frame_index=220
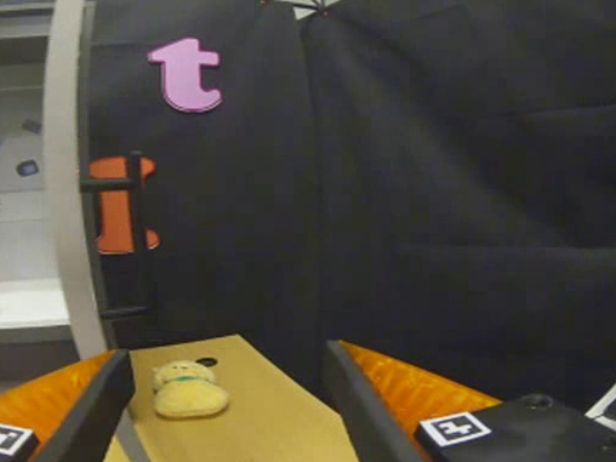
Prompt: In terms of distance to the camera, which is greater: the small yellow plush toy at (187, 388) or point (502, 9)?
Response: Point (502, 9).

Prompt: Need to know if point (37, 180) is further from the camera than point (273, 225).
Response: No.

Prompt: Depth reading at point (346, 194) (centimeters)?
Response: 127cm.

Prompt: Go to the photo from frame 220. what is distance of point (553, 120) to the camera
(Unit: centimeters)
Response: 81cm.

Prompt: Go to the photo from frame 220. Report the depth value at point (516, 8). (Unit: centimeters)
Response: 78cm.

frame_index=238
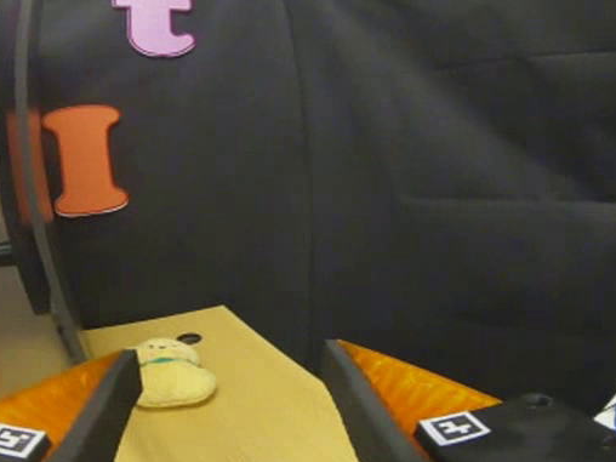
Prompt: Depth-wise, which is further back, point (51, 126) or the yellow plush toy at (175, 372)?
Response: Point (51, 126).

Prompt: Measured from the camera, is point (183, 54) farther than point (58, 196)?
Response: Yes.

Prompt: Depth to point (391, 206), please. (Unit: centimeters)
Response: 106cm.

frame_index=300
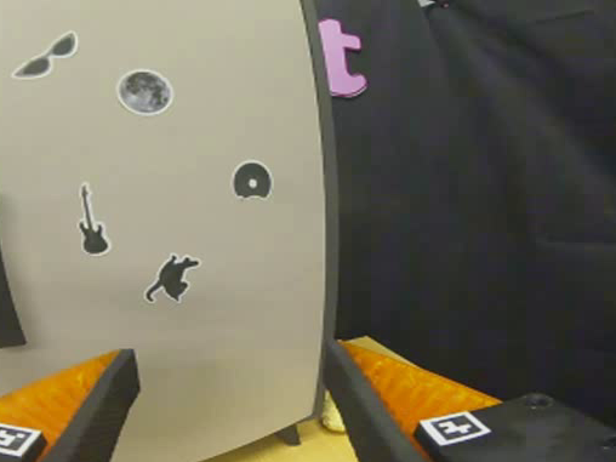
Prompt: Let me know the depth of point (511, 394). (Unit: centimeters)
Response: 103cm.

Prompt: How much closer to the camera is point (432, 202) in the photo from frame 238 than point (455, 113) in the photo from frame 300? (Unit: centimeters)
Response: 16cm.

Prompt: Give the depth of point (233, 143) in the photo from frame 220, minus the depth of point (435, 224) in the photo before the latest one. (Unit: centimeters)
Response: 18cm.

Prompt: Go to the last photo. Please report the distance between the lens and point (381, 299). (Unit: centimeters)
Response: 113cm.

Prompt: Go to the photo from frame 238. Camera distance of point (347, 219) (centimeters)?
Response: 114cm.

